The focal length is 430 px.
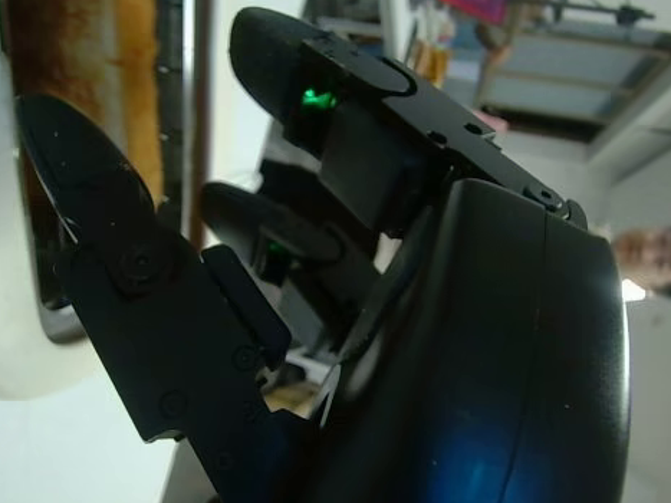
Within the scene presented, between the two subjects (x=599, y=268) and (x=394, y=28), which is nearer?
(x=599, y=268)

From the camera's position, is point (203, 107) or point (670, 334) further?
point (670, 334)

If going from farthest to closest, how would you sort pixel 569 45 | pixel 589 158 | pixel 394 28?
pixel 589 158 > pixel 569 45 > pixel 394 28

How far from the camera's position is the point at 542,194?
0.299 ft

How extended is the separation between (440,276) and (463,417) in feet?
0.067

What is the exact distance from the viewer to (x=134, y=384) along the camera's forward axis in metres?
0.068

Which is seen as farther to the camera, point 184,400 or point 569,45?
point 569,45

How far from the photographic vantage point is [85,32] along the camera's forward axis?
120 mm

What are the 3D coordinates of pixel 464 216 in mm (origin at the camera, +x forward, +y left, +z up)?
(72, -21, 6)

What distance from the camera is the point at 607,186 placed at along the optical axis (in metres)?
5.100

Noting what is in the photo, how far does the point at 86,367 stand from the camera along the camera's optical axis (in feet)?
0.455

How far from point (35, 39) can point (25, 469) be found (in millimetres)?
354

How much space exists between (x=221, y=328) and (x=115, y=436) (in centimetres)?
46.2

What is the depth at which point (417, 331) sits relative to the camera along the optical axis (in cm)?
6.1

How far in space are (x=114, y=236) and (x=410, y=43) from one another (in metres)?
1.638

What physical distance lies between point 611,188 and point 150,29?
5948 mm

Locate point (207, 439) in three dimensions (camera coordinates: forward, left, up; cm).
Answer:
(6.6, 2.0, -3.0)

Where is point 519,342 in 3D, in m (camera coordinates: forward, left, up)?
(0.061, -0.026, -0.013)

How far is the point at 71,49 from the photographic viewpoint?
0.398 feet

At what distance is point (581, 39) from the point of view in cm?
406.7

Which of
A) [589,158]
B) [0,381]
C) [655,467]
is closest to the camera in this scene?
[0,381]

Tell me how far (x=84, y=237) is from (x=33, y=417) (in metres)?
0.345

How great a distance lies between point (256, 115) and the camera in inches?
21.96
